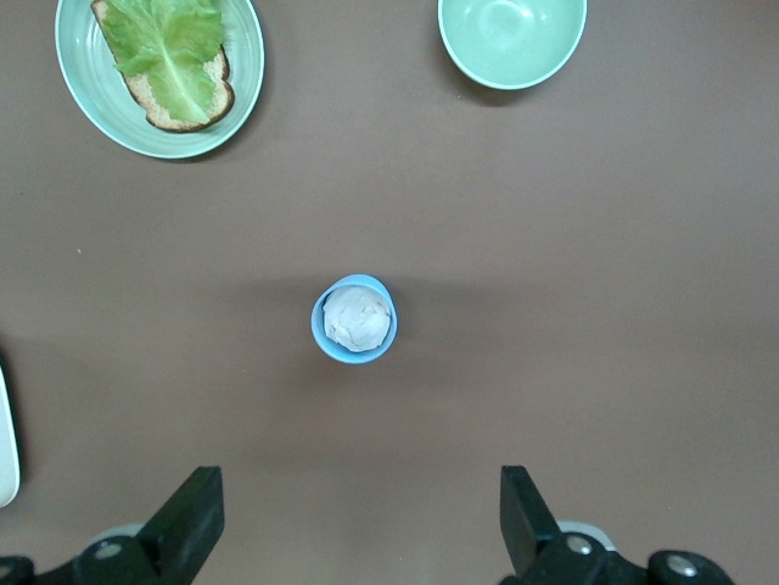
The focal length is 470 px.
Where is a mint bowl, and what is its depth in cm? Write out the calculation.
Position in the image: (506, 43)
Opposite edges: (444, 45), (577, 45)
Span in the image = 577 - 444 = 133 px
Real span ≈ 12.2 cm
Depth = focal length * real span / span in the image = 470 * 12.2 / 133 = 43.1 cm
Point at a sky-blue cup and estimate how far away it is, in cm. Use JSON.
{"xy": [331, 347], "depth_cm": 45.5}
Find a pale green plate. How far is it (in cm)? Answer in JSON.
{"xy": [95, 84], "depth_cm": 47.6}
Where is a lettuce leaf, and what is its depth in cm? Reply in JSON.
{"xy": [163, 39], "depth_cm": 44.5}
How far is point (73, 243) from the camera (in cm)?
52.2
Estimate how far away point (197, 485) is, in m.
0.135
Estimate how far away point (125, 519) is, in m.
0.607
